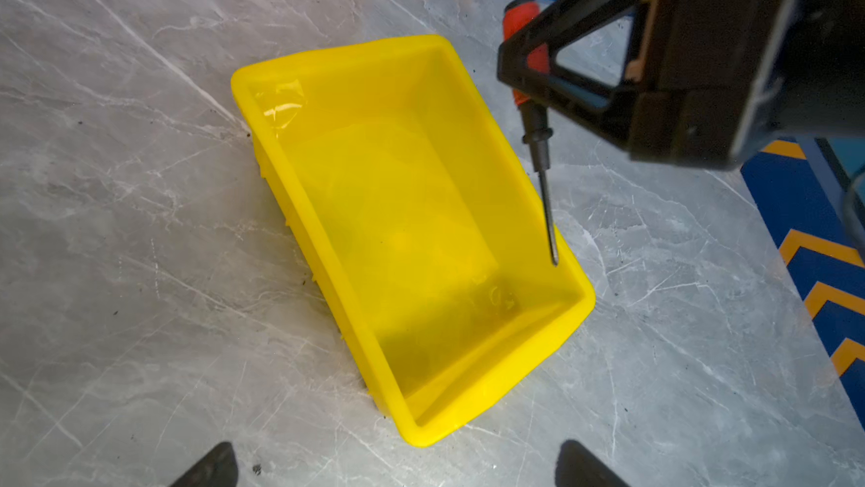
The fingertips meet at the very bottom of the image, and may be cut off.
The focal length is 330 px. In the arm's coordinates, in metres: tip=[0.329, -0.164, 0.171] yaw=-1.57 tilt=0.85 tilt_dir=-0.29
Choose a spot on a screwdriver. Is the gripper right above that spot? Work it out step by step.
Screwdriver: pixel (524, 8)
Going straight down, the gripper lands at: (327, 424)
Offset right in the image ≈ 0.058 m
Offset up in the image ≈ 0.181 m
Image right, in the arm's axes = (cos(yaw), sin(yaw)) = (cos(-1.57), sin(-1.57)) = (0.001, -1.000)
Image up, in the arm's axes = (-sin(yaw), cos(yaw)) = (1.000, 0.001)
Move = offset right × image right + offset up × image up = 0.058 × (0.001, -1.000) + 0.181 × (1.000, 0.001) = (0.181, -0.058) m
New position = tip + move = (0.329, -0.164) + (0.181, -0.058) = (0.510, -0.222) m
Distance to move = √(0.181² + (-0.058)²) = 0.190 m
Lined up (within 0.02 m)? 0.190 ≥ 0.02, so no
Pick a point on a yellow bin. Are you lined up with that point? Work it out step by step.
Yellow bin: pixel (393, 171)
Going straight down, the gripper lands at: (327, 424)
Offset right in the image ≈ 0.045 m
Offset up in the image ≈ 0.201 m
Image right, in the arm's axes = (cos(yaw), sin(yaw)) = (cos(-1.57), sin(-1.57)) = (0.001, -1.000)
Image up, in the arm's axes = (-sin(yaw), cos(yaw)) = (1.000, 0.001)
Move = offset right × image right + offset up × image up = 0.045 × (0.001, -1.000) + 0.201 × (1.000, 0.001) = (0.201, -0.045) m
New position = tip + move = (0.329, -0.164) + (0.201, -0.045) = (0.530, -0.209) m
Distance to move = √(0.201² + (-0.045)²) = 0.206 m
Lined up (within 0.02 m)? 0.206 ≥ 0.02, so no
